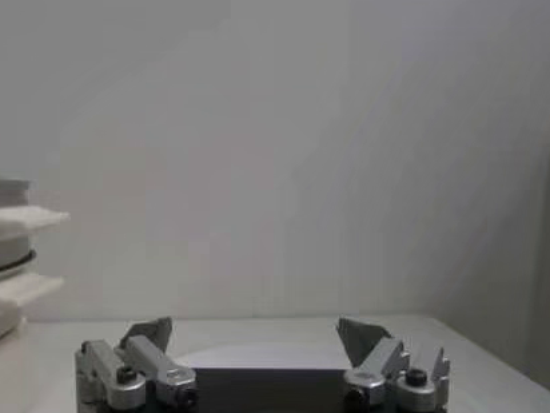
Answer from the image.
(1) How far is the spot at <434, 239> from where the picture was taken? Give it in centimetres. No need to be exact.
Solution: ~73 cm.
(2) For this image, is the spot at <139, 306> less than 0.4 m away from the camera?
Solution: No.
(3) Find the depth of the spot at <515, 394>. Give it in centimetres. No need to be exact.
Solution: ~45 cm.
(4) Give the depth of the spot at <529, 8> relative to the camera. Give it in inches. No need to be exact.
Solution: ~28 in.
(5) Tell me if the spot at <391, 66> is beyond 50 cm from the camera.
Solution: Yes.
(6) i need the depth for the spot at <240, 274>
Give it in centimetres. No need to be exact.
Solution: ~69 cm.
